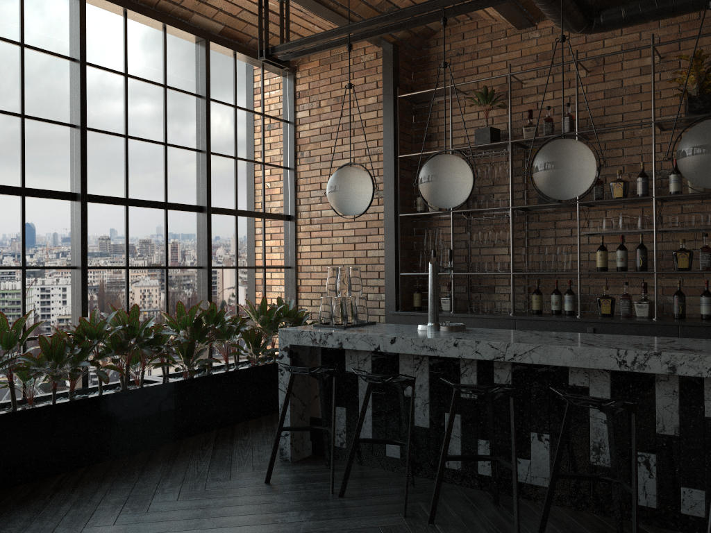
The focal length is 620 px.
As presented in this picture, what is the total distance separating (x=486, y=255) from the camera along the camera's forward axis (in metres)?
5.85

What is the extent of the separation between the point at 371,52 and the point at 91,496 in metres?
4.61

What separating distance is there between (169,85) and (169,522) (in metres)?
3.73

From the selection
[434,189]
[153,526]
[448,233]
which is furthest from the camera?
[448,233]

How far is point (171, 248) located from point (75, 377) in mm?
1701

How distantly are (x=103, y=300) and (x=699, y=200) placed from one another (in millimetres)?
4738

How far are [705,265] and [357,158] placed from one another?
127 inches

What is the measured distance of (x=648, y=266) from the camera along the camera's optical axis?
198 inches

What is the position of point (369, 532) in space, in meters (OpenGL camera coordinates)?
(0.07, -1.31, -3.03)

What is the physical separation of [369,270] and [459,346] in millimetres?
2752

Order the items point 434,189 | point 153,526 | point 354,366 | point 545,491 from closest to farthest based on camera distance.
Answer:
point 153,526 < point 545,491 < point 434,189 < point 354,366

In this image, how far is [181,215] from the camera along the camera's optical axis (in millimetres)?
5494

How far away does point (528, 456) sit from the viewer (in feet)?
11.2

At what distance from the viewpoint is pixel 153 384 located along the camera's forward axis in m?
4.56

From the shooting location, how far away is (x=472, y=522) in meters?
3.13

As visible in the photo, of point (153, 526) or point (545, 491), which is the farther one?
point (545, 491)

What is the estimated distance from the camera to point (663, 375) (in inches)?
119

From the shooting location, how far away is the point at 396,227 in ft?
19.6

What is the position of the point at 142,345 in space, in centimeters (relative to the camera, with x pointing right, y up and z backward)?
(-158, -59, -458)

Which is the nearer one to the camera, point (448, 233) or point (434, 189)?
point (434, 189)

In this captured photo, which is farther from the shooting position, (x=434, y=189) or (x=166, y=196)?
(x=166, y=196)

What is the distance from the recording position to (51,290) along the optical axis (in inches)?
178

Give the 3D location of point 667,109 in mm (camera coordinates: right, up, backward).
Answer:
(2506, 1263, -4943)
